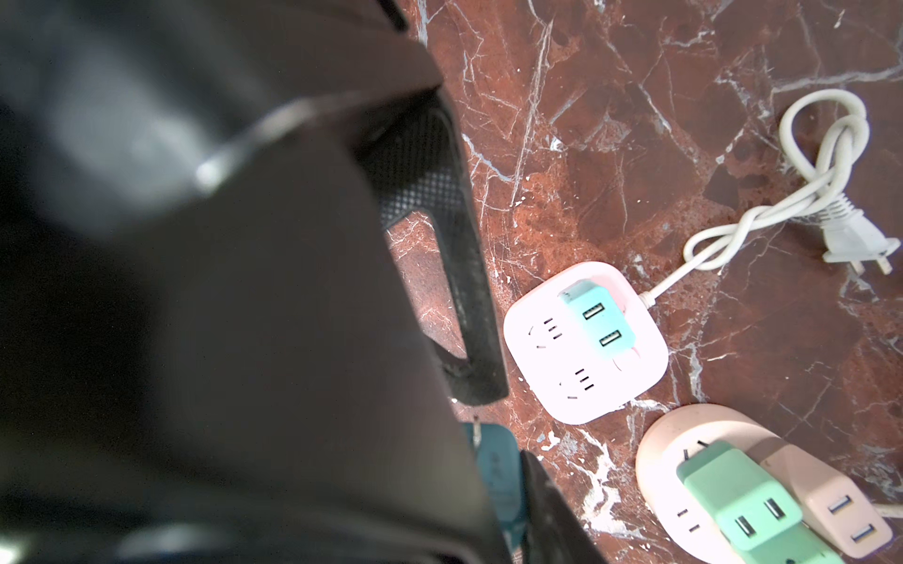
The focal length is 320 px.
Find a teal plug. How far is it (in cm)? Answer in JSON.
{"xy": [750, 506], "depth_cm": 18.2}
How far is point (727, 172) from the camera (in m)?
0.24
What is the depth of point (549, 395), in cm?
24.2
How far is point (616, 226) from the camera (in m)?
0.26
